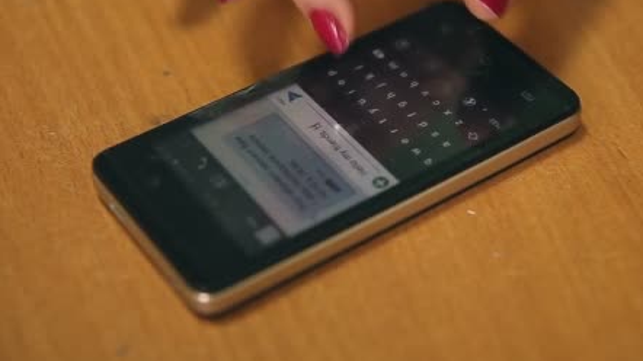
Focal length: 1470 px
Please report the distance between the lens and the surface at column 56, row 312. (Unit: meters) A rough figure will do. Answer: 0.41m.
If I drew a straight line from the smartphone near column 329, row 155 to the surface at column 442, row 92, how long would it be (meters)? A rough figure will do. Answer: 0.04m.
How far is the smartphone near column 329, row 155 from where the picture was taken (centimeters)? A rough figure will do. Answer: 44cm.
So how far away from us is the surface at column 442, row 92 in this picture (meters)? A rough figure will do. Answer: 0.46m.
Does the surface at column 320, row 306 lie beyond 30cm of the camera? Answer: Yes.
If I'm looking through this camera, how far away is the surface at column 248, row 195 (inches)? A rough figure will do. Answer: 17in.
